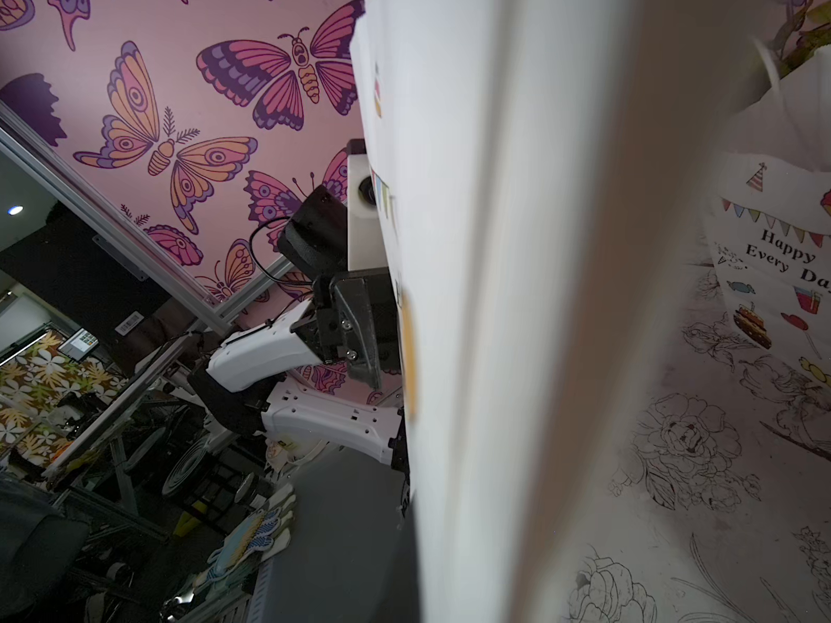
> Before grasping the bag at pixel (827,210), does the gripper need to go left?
no
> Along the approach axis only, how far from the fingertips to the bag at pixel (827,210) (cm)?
~20.2 cm
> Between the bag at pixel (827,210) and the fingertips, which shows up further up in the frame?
the bag at pixel (827,210)
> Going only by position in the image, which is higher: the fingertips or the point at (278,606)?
the fingertips
